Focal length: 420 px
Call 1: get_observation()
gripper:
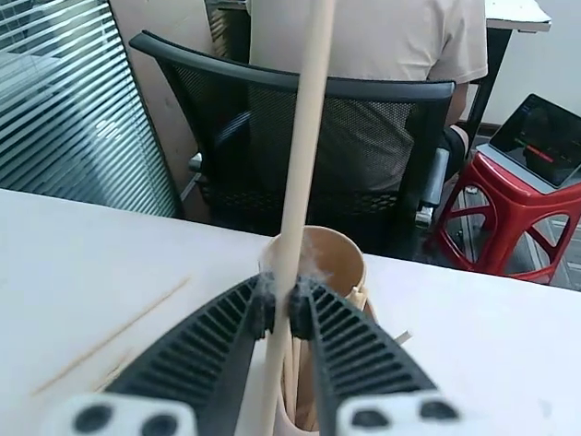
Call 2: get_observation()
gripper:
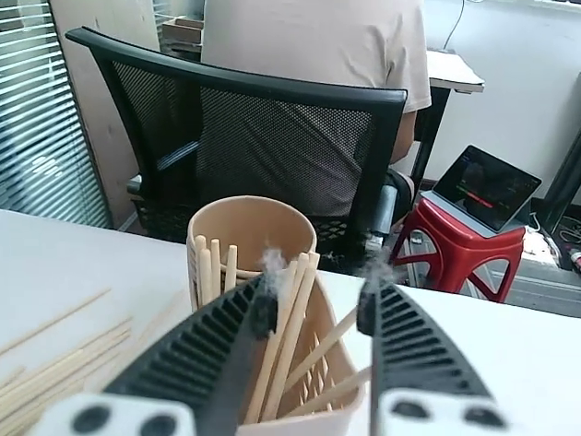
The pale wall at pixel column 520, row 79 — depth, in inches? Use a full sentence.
The estimated depth of the pale wall at pixel column 520, row 79 from the camera is 66.4 inches.

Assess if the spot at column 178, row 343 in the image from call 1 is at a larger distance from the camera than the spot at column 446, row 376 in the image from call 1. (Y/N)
N

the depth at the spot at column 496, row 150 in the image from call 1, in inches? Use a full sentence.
In camera coordinates, the spot at column 496, row 150 in the image from call 1 has a depth of 47.7 inches.

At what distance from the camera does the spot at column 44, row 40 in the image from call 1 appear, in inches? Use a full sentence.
From where the picture was taken, the spot at column 44, row 40 in the image from call 1 is about 32.6 inches away.

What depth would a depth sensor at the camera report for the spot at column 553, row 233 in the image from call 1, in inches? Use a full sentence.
Measured from the camera, the spot at column 553, row 233 in the image from call 1 is 58.7 inches away.

